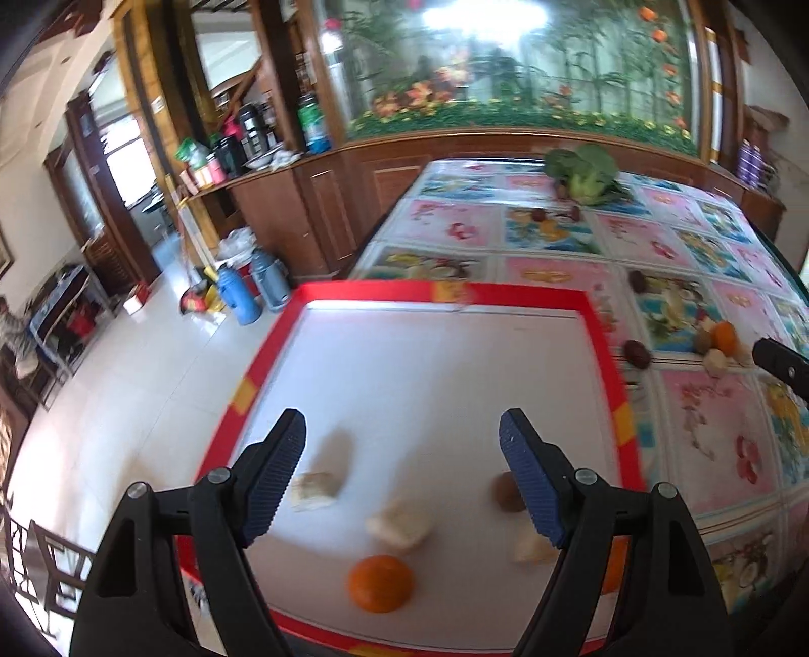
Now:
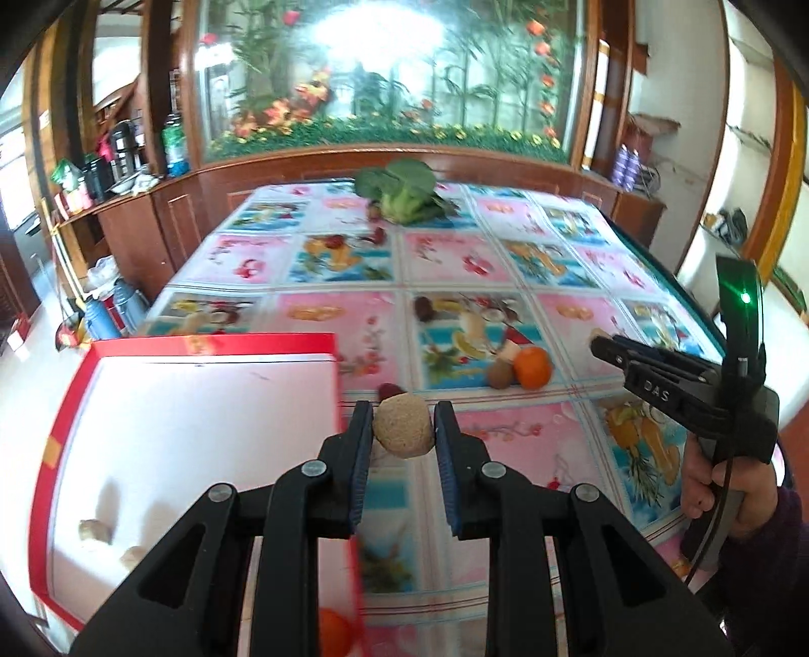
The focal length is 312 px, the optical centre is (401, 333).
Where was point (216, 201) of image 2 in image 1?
[361, 178]
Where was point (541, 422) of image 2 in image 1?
[730, 387]
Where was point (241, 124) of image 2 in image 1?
[381, 104]
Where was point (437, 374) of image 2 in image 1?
[657, 338]
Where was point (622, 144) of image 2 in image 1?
[744, 138]
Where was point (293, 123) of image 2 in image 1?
[436, 105]
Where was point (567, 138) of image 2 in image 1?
[695, 130]
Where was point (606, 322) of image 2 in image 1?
[760, 313]
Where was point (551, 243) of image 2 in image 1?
[710, 236]
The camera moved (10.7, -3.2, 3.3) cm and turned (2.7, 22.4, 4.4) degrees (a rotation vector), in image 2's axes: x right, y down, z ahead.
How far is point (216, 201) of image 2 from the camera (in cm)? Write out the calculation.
In image 1: (361, 178)
Lens distortion: too large to triangulate
Depth ≈ 115.0 cm
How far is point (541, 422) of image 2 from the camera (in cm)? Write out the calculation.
In image 1: (730, 387)
Lens distortion: too large to triangulate
Depth ≈ 21.8 cm
